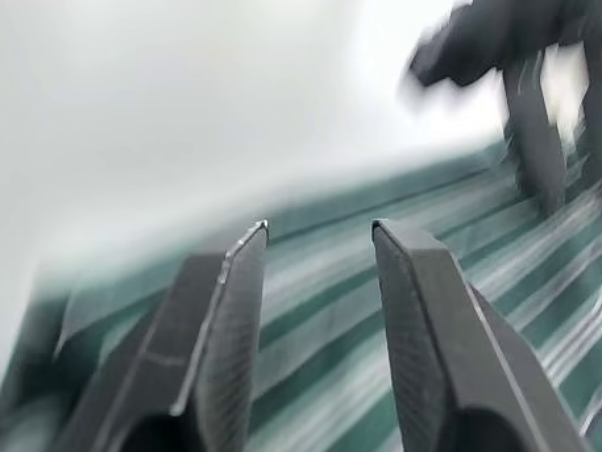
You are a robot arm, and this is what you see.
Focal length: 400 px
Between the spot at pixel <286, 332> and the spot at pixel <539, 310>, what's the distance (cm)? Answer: 13.1 cm
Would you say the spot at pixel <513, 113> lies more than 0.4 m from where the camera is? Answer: no
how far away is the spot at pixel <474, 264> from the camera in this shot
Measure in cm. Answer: 19.9 cm
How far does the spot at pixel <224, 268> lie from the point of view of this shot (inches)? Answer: 2.7 in
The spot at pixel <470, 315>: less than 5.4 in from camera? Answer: yes
